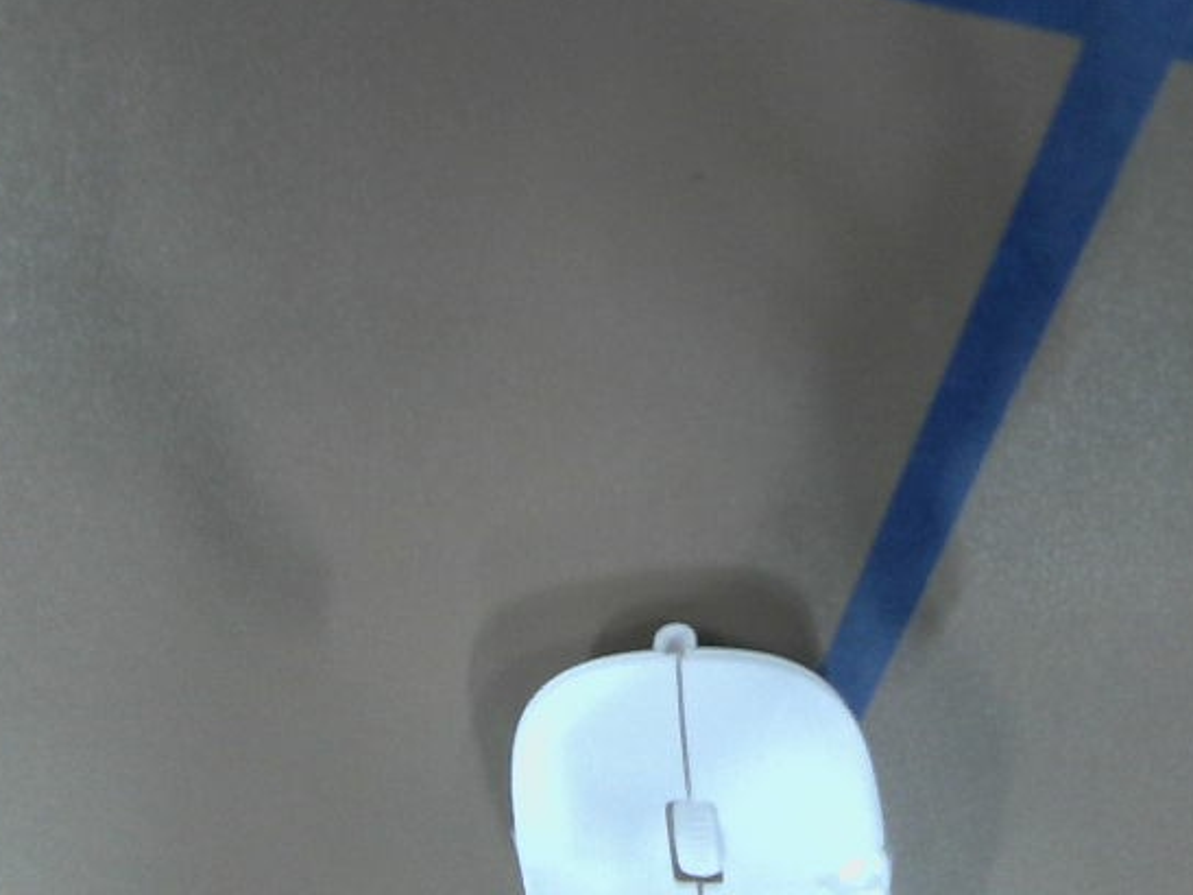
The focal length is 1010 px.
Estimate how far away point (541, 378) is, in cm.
13.3
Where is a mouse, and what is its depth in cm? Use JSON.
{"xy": [677, 765], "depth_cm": 14.6}
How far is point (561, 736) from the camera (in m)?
0.15
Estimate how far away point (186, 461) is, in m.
0.14
